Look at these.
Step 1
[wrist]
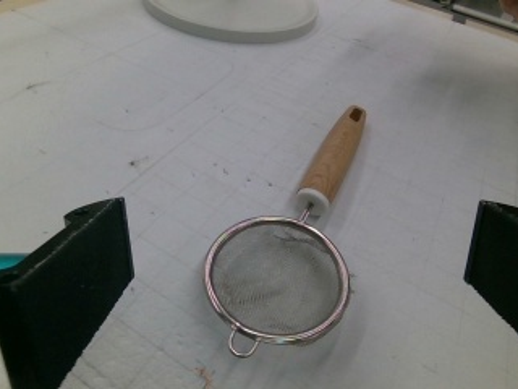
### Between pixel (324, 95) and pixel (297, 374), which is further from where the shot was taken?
Pixel (324, 95).

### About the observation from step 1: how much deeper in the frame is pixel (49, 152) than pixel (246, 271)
40 mm.

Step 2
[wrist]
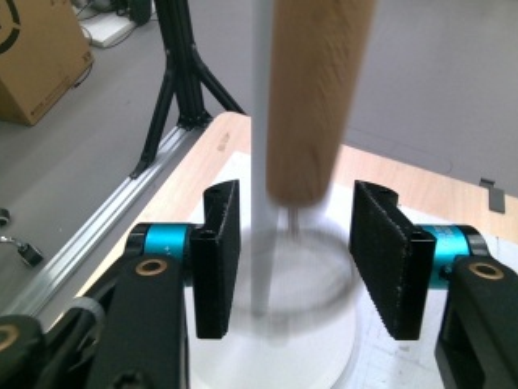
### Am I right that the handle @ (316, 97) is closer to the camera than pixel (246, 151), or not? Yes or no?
Yes.

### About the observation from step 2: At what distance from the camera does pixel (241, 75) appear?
1762 mm.

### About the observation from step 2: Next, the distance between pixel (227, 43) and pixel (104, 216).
1230 mm.

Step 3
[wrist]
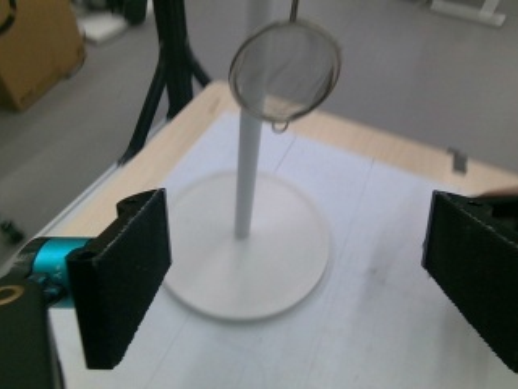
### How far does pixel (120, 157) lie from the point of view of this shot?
1356 mm.

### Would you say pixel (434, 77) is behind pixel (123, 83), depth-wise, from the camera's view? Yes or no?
Yes.

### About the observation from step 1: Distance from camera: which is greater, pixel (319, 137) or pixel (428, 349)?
Pixel (319, 137).

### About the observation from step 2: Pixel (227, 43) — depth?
1951 mm.

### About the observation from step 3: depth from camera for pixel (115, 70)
1769 mm.

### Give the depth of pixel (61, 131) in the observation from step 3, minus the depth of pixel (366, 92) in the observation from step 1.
1119 mm.

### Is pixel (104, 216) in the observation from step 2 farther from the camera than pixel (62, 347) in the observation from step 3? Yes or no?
Yes.

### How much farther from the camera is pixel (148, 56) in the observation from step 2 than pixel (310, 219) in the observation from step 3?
1402 mm.

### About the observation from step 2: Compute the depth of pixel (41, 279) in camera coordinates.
1067 mm.

